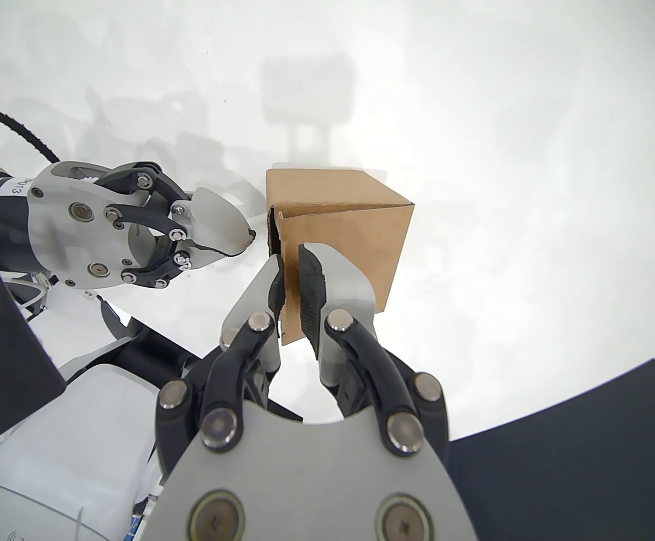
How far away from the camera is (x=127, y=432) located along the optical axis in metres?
0.346

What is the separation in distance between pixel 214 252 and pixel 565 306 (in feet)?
1.120

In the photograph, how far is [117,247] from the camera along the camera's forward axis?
14.4 centimetres

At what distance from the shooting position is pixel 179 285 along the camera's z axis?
29.3cm

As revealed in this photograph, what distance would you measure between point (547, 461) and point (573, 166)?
47.4cm

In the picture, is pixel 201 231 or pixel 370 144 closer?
pixel 201 231

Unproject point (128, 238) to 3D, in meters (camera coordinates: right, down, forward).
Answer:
(-0.112, -0.016, 0.144)

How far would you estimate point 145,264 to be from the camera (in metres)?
0.160

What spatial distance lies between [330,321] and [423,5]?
20.4cm

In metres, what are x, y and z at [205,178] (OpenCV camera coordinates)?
(-0.101, -0.079, 0.220)

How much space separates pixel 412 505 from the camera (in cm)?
5.3

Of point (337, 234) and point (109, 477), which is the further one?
point (109, 477)

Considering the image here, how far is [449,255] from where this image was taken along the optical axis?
0.747ft

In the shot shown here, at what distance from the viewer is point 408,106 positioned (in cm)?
17.1

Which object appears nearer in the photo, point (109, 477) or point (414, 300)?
point (414, 300)

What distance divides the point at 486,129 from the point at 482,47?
53 millimetres

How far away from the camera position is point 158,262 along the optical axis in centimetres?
16.2

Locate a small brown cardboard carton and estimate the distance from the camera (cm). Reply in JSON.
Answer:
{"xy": [353, 245], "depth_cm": 13.4}
